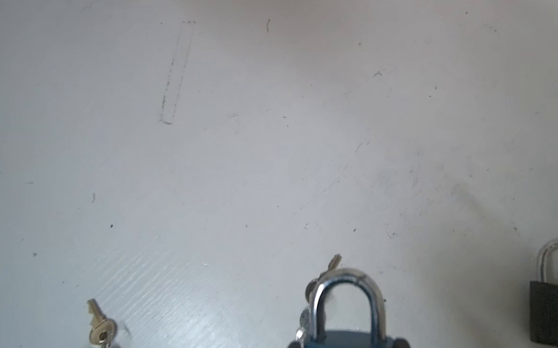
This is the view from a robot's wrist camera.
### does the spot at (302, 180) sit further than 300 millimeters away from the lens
No.

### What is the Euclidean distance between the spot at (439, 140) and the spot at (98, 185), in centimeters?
Approx. 24.4 centimeters.

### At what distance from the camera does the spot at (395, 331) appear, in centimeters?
Approx. 16.5 centimeters.

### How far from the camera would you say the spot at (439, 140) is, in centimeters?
Approx. 18.9 centimeters.

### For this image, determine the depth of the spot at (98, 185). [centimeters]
Approx. 26.7 centimeters.

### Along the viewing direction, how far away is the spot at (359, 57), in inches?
Approx. 9.0 inches.

